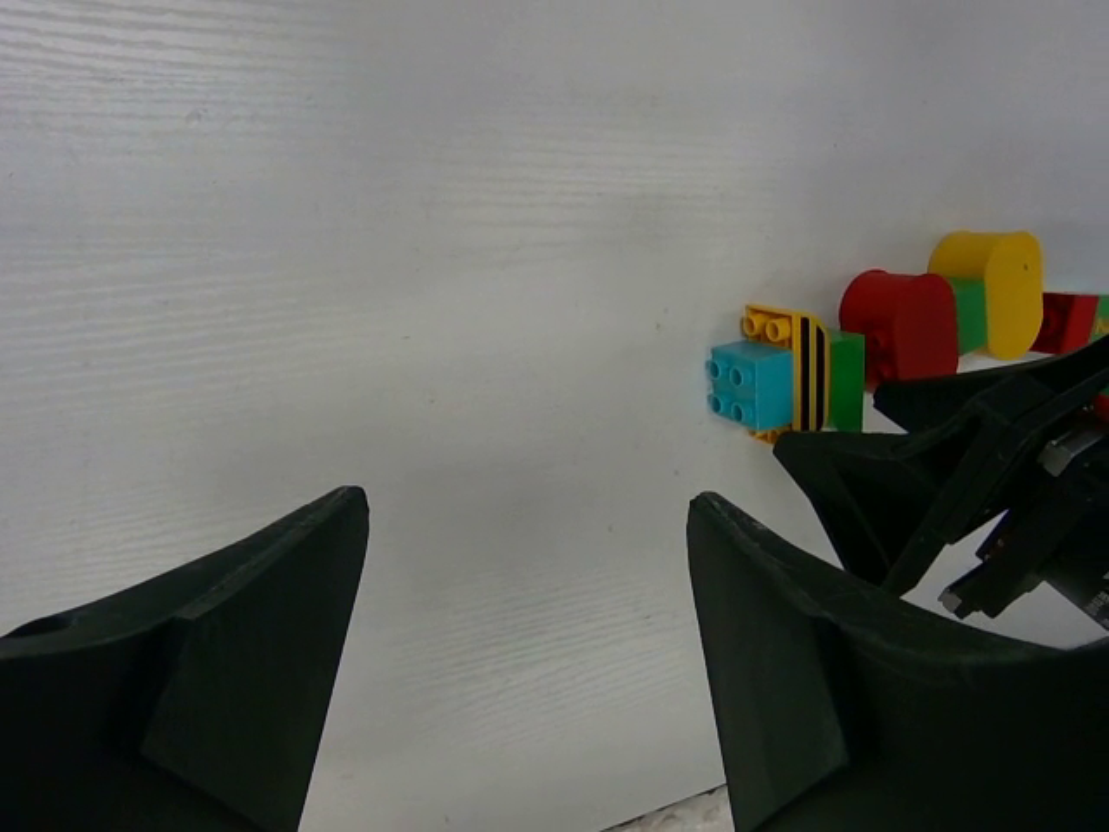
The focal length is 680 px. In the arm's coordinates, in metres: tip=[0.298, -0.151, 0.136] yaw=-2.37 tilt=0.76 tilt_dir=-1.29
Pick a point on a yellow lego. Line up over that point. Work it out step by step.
Yellow lego: pixel (791, 330)
Where the gripper would land: (406, 405)
Gap right in the picture ≈ 0.152 m
Gap up in the picture ≈ 0.026 m
Picture right, in the arm's axes = (cos(yaw), sin(yaw)) = (cos(-2.37), sin(-2.37)) = (-0.717, -0.697)
Picture up, in the arm's axes = (-sin(yaw), cos(yaw)) = (0.697, -0.717)
Move = gap right × picture right + gap up × picture up = 0.152 × (-0.717, -0.697) + 0.026 × (0.697, -0.717) = (-0.091, -0.125) m
Goal = tip + move = (0.298, -0.151) + (-0.091, -0.125) = (0.207, -0.276) m
Length of the move = √((-0.091)² + (-0.125)²) = 0.155 m
Already lined up (within 0.02 m)? 0.155 ≥ 0.02, so no
